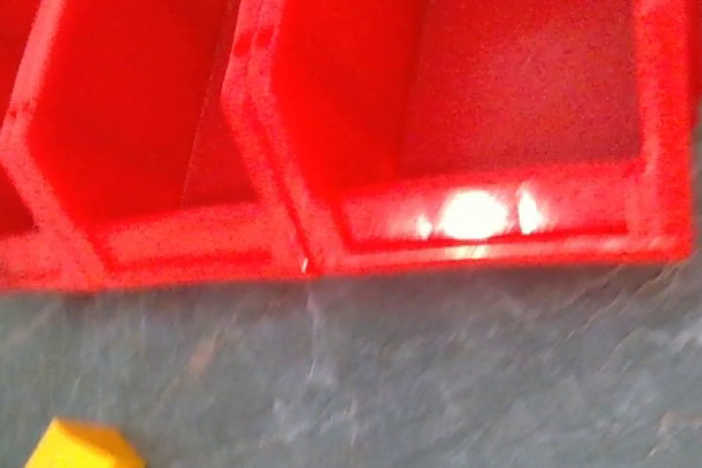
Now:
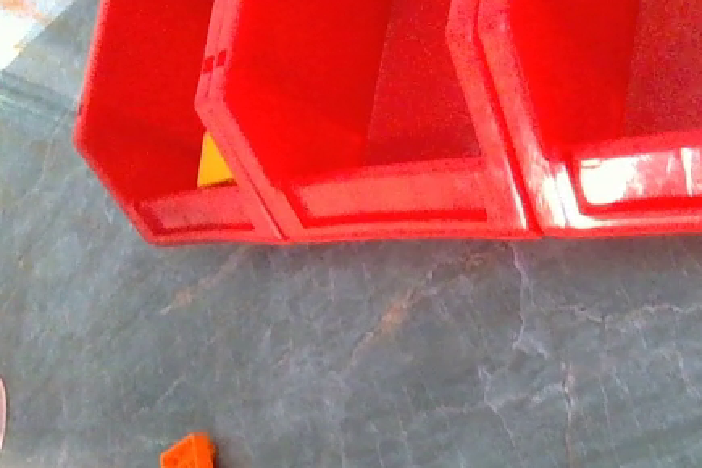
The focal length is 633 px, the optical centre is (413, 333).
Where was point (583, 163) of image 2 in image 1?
[347, 208]
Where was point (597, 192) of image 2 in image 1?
[360, 234]
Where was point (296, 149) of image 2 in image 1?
[103, 198]
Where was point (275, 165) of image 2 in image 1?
[79, 211]
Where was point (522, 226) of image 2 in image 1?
[300, 267]
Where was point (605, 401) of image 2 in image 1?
[382, 424]
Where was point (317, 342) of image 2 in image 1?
[125, 389]
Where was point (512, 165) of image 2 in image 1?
[287, 210]
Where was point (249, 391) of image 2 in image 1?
hidden
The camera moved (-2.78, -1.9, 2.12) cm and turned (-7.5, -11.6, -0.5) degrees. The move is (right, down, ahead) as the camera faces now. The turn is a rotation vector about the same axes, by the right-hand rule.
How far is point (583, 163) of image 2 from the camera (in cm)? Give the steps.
Same point in image 1: (347, 208)
Lens distortion: small
Corrected for the turn = (347, 208) rotated by (7.5, 11.6, 0.5) degrees = (477, 119)
Parallax in x = 477 - 583 = -106 px
Pixels from centre = 477 - 413 = 64 px
Depth = (focal length * move right - pixels from centre * move ahead) / parallax = (633 * (-2.78) - 64 * 2.12) / (-106) = (-1759.74 - 135.68) / (-106) = -1895.42 / (-106) = 17.9 cm
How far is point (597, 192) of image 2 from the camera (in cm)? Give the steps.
Same point in image 1: (360, 234)
Lens distortion: small
Corrected for the turn = (360, 234) rotated by (7.5, 11.6, 0.5) degrees = (490, 146)
Parallax in x = 490 - 597 = -107 px
Pixels from centre = 490 - 413 = 77 px
Depth = (focal length * move right - pixels from centre * move ahead) / parallax = (633 * (-2.78) - 77 * 2.12) / (-107) = (-1759.74 - 163.24) / (-107) = -1922.98 / (-107) = 18.0 cm
